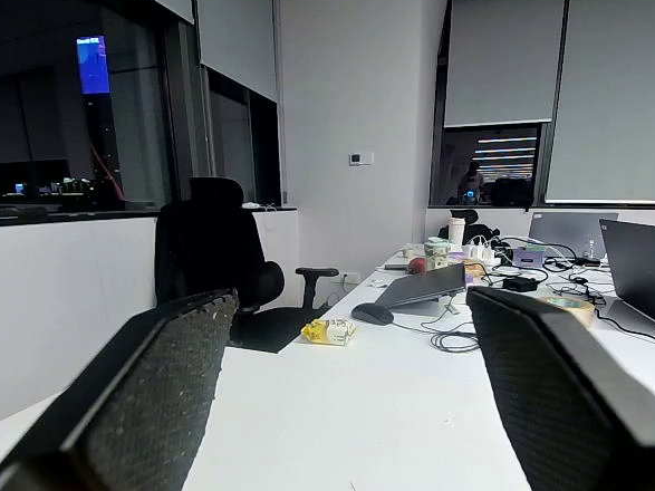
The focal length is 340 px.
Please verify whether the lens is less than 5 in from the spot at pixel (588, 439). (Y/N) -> Y.
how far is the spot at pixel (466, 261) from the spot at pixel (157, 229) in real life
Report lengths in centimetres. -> Around 123.4 cm.
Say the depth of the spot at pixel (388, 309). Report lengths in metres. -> Around 0.848 m.
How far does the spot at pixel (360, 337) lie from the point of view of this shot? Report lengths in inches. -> Around 26.7 in.
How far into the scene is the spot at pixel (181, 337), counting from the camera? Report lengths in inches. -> Around 2.8 in.
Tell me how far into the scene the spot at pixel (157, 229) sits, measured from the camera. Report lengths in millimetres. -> Around 1434 mm.
